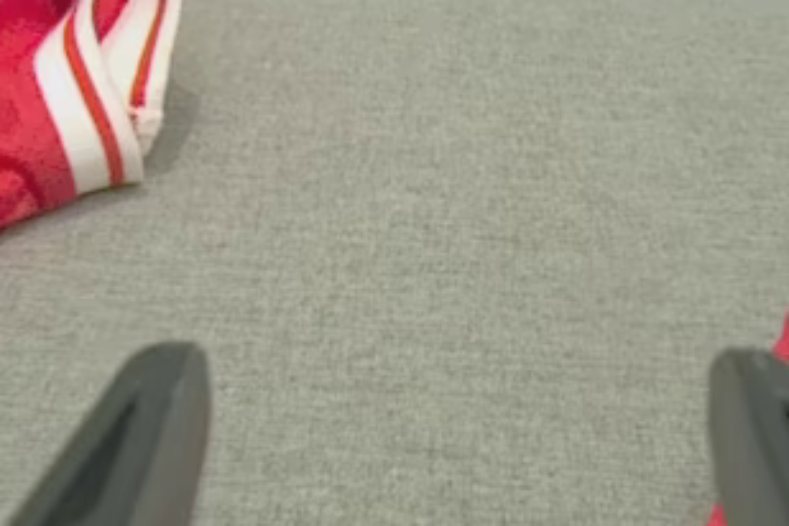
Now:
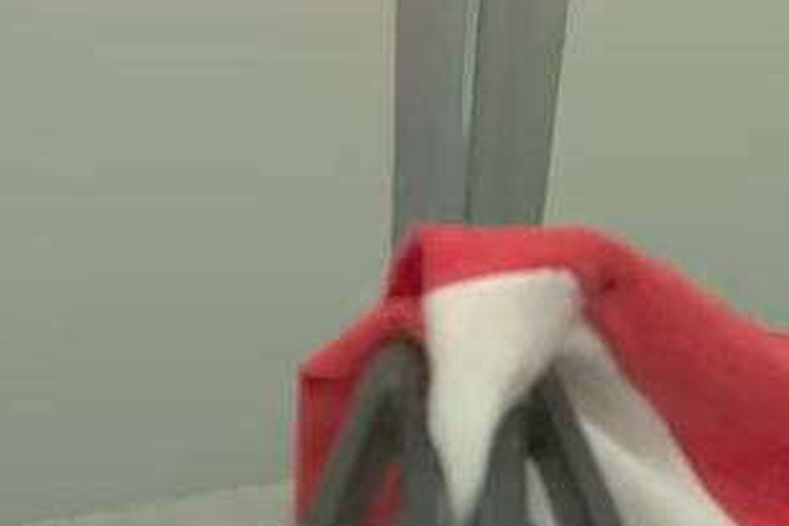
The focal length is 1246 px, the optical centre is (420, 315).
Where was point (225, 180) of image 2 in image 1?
out of view
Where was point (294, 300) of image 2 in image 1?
out of view
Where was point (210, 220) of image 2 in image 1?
out of view
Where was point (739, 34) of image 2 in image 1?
out of view
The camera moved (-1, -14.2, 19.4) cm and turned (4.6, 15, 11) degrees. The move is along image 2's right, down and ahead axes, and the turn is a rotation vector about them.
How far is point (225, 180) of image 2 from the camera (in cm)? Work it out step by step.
Same point in image 1: out of view, so can't triangulate
Estimated depth ≈ 52.8 cm
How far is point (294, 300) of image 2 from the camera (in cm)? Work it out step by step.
Same point in image 1: out of view, so can't triangulate
Estimated depth ≈ 56.8 cm
